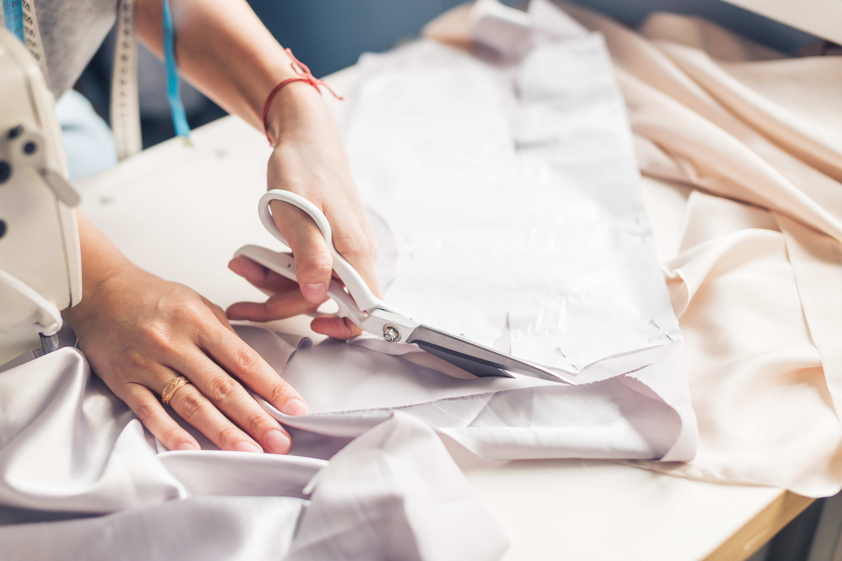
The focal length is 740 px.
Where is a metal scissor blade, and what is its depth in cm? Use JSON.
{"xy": [475, 355], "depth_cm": 44.4}
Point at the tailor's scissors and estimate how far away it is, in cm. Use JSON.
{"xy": [379, 310], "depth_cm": 45.6}
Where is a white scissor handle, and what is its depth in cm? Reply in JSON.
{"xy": [325, 229], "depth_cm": 46.2}
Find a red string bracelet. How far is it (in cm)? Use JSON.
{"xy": [290, 81], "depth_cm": 53.1}
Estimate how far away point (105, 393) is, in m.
0.447
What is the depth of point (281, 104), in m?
0.528
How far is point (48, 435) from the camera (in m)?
0.395
